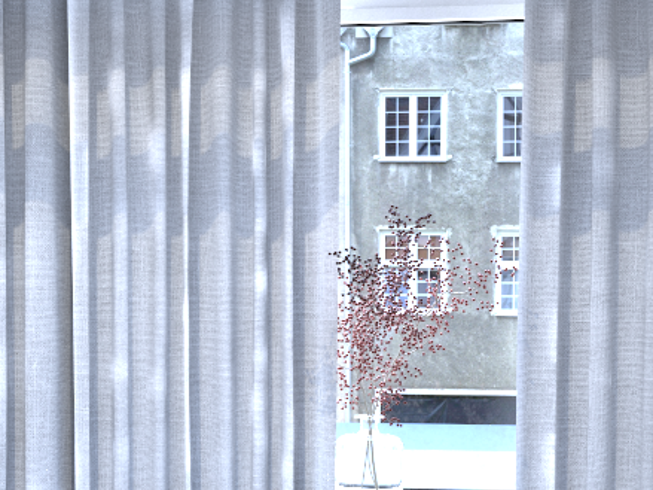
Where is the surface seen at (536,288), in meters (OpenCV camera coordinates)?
(0.49, 0.10, 3.13)

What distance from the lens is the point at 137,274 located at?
10.5 feet

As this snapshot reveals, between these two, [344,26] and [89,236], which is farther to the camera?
[344,26]

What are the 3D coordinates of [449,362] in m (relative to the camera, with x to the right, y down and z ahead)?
(0.33, 0.32, 3.54)

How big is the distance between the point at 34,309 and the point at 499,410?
125 centimetres

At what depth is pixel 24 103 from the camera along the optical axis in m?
3.26

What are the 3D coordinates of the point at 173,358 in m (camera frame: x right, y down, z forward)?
(-0.37, 0.27, 3.17)

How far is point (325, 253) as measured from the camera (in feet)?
10.5

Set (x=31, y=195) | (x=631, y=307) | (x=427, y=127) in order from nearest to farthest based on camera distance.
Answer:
1. (x=631, y=307)
2. (x=31, y=195)
3. (x=427, y=127)

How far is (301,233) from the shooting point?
3.16 m

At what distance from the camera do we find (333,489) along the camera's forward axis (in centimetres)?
319

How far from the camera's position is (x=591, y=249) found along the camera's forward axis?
311cm

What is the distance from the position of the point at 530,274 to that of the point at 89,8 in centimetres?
123

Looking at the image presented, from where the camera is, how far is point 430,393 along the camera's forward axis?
11.6 feet

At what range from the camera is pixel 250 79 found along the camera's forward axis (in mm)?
3176

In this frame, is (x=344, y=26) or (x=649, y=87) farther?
(x=344, y=26)

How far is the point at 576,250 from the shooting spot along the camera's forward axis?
122 inches

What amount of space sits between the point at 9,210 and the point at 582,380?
1.44m

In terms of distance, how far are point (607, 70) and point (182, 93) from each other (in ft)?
3.28

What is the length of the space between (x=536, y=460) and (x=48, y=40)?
1569 millimetres

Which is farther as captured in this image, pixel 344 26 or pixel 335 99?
pixel 344 26

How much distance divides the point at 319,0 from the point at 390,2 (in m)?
0.42

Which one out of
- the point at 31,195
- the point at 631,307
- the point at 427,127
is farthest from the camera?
the point at 427,127
